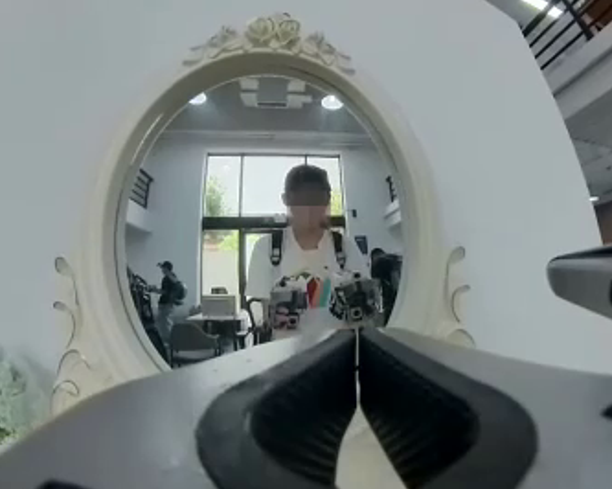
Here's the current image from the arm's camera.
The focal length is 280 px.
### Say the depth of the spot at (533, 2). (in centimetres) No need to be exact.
232 cm

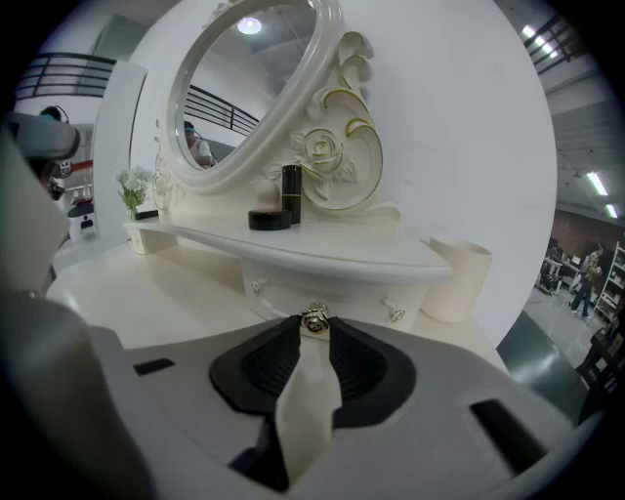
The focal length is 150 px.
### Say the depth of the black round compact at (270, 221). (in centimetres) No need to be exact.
15 cm

